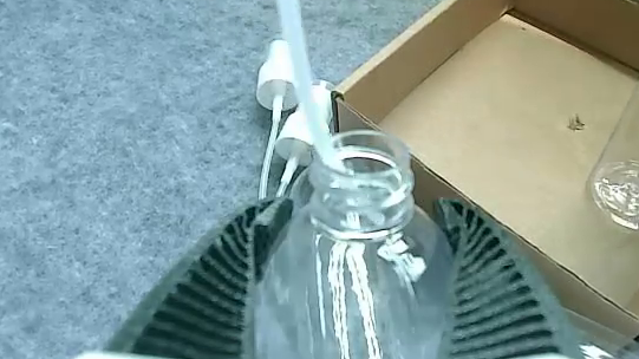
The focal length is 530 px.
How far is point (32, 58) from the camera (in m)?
0.31
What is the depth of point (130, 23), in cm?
33.0
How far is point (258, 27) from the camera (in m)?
0.33
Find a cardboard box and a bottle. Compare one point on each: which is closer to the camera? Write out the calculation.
Cardboard box: pixel (539, 49), depth ≈ 30.9 cm
Bottle: pixel (352, 292), depth ≈ 10.0 cm
Compare the depths: 10.0 < 30.9
Answer: bottle
